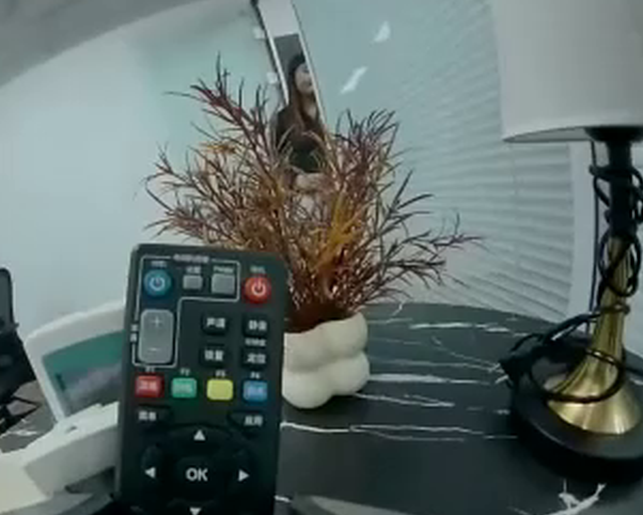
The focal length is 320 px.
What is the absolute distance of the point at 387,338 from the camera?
1.461ft

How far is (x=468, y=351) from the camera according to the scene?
38.5 centimetres

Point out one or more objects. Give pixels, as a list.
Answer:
- black remote control [195,486]

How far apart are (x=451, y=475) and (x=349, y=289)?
16.3 centimetres

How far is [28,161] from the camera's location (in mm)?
1887

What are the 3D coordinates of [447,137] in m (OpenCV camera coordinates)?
(0.255, -0.239, 0.681)

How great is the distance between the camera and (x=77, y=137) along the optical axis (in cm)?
197.1

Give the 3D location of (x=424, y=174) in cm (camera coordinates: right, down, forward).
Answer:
(23.9, -19.3, 80.3)

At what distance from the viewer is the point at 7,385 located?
3.206 ft

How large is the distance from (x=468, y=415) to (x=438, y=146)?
0.585 metres

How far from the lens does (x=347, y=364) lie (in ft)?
0.987

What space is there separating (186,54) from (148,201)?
1.100 m

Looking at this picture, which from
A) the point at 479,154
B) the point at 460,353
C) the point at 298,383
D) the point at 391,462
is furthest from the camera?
the point at 479,154

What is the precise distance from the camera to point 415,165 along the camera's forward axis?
83.1 centimetres

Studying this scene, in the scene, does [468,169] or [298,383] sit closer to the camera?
[298,383]

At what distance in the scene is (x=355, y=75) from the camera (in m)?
1.006

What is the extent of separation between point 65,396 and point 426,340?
40.6 cm

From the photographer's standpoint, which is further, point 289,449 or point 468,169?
point 468,169
